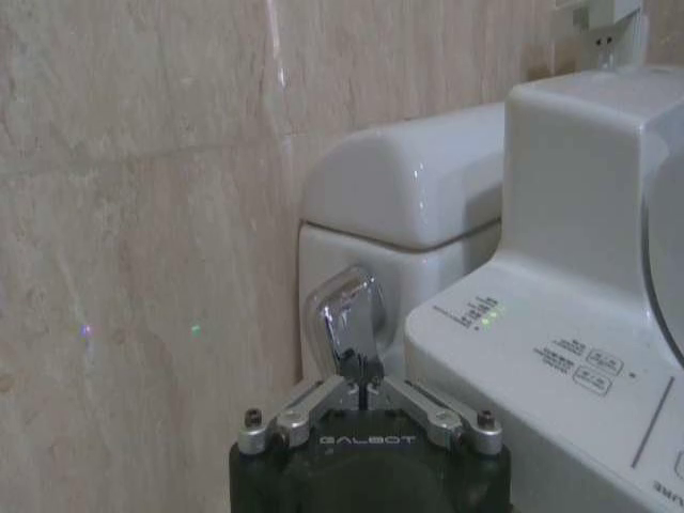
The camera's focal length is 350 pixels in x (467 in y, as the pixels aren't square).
At what distance from the camera does pixel (203, 126) appear (cm)? Number only.
Answer:
31.0
Tell me by how much pixel (150, 328) is farther from the camera than pixel (604, 376). Measure in cm. Number only.
Answer:
16.4
Would you say pixel (87, 471) sits under 40 cm away from the camera? Answer yes or no.
Answer:
yes
